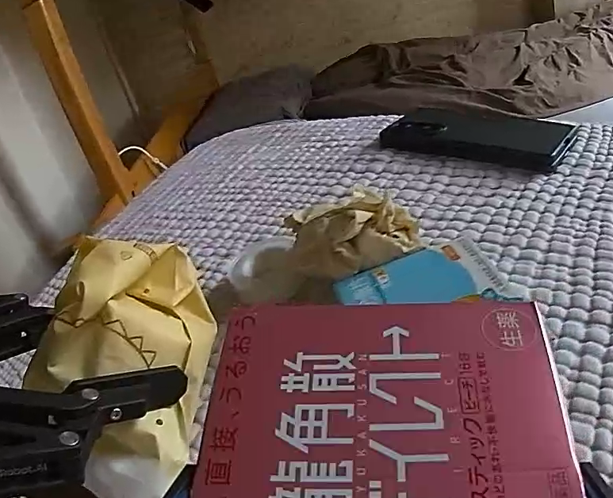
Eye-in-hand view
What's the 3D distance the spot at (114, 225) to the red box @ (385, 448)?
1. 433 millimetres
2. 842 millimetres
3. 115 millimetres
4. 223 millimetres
1
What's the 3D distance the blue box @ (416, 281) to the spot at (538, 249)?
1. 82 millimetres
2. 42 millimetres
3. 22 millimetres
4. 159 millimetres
1
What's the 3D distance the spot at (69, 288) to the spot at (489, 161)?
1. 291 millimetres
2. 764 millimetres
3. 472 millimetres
1
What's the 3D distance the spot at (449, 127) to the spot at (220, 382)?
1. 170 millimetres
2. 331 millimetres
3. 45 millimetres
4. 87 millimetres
2
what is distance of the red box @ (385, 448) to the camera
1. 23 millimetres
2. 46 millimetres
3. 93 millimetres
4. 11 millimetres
3
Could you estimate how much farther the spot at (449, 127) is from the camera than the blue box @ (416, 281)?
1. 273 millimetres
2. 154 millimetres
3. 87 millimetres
2
